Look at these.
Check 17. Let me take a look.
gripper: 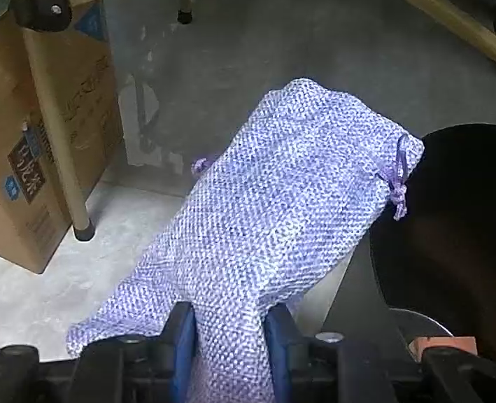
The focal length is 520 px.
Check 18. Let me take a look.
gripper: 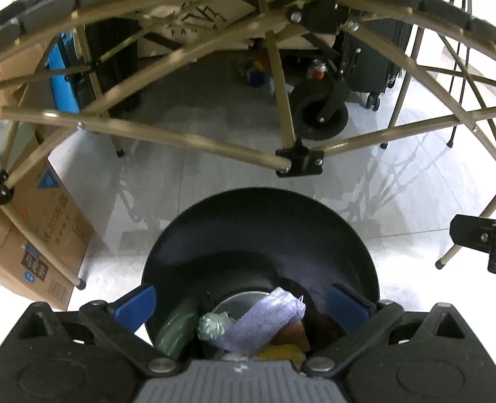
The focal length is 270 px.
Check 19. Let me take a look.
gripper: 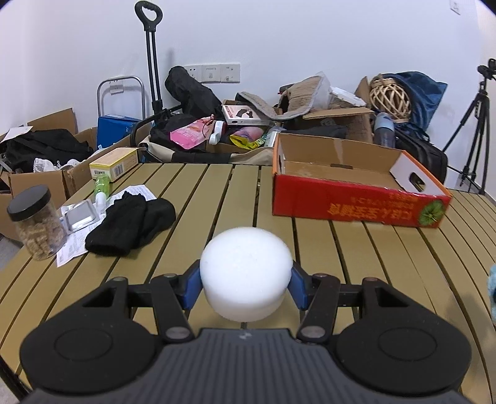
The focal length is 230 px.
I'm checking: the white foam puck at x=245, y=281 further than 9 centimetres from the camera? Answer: Yes.
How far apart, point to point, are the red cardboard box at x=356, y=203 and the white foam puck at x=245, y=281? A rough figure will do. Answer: 27 centimetres.
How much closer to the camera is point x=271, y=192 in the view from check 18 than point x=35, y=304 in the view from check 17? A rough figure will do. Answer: 24 centimetres.
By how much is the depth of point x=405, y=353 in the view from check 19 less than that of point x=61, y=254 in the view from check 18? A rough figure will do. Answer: 40 centimetres.
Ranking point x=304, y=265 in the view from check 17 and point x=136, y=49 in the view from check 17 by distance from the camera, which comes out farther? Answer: Point x=136, y=49 in the view from check 17.
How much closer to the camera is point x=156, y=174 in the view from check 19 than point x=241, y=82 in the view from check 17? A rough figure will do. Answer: 25 centimetres.
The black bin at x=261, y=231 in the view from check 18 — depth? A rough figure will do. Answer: 32 centimetres.
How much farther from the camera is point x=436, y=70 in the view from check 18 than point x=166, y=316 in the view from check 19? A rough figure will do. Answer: 40 centimetres.
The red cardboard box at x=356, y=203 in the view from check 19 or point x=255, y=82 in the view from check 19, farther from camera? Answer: Point x=255, y=82 in the view from check 19.
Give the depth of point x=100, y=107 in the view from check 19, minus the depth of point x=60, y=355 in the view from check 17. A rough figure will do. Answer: 49 centimetres.
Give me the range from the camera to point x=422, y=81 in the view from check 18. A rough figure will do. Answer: 18 centimetres.
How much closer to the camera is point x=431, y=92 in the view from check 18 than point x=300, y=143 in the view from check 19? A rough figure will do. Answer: 33 centimetres.
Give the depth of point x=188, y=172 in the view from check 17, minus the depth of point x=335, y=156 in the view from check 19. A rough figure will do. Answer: 13 centimetres.
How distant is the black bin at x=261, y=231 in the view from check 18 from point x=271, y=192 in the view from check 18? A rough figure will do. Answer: 6 centimetres.
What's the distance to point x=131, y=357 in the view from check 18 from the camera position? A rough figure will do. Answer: 6 centimetres.
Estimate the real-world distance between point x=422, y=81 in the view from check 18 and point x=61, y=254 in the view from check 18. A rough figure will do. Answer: 63 centimetres.
